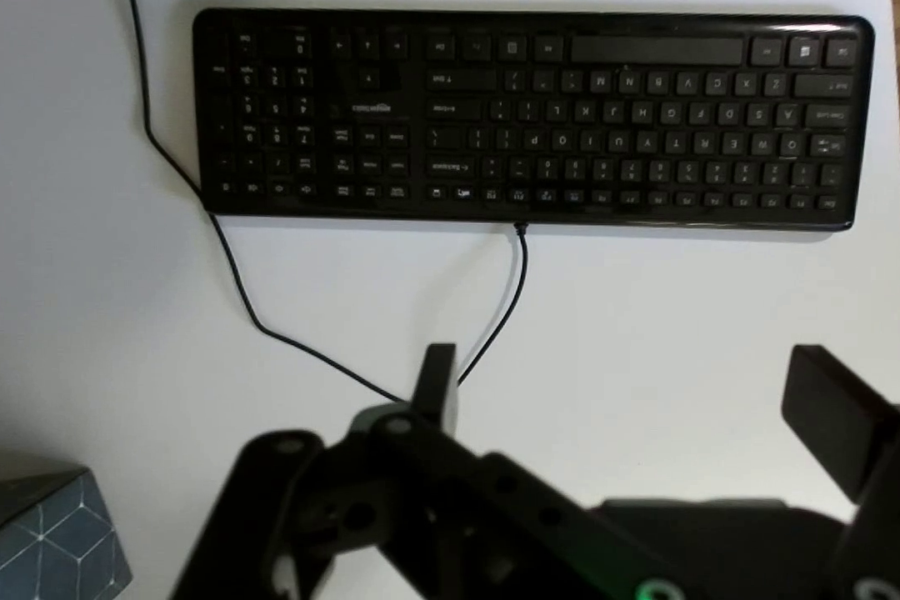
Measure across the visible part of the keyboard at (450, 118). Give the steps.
Actual span ~ 44.9 cm
Edge pixels: (196, 115), (864, 123)
Span in pixels = sqrt((864 - 196)**2 + (123 - 115)**2) = 668 px
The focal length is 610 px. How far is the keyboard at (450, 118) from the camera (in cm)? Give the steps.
Distance from the camera = focal length * actual span / span in pixels = 610 * 44.9 / 668 = 41.0 cm
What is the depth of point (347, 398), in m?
0.49
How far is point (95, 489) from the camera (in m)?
0.52
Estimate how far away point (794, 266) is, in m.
0.45
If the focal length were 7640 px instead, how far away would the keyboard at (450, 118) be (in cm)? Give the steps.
Distance from the camera = focal length * actual span / span in pixels = 7640 * 44.9 / 668 = 513.5 cm
